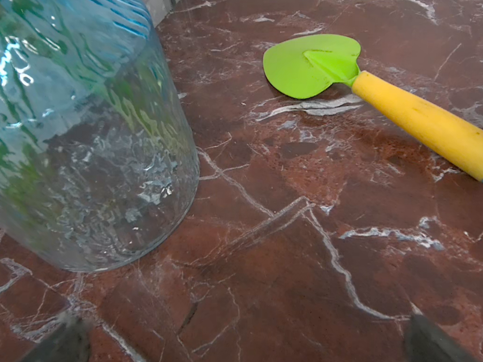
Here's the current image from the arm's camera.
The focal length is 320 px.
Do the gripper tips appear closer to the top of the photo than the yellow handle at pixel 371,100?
no
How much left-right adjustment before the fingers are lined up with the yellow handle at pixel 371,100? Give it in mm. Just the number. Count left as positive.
-90
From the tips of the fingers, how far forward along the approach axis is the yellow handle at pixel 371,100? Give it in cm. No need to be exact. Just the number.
15
